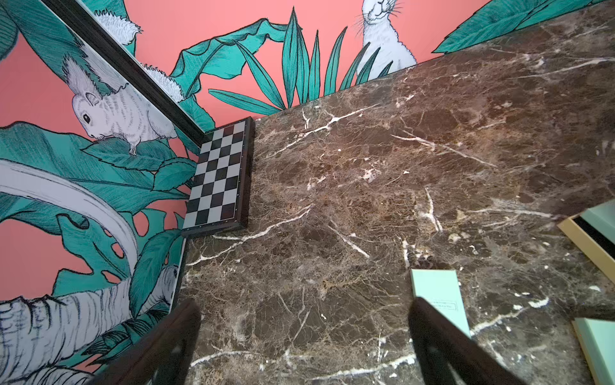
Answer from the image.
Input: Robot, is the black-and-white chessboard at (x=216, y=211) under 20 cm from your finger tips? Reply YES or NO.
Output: NO.
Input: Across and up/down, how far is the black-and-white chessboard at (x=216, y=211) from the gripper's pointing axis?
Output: Left: 17.9 cm / down: 16.1 cm.
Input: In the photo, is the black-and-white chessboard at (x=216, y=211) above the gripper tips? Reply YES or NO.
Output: YES.
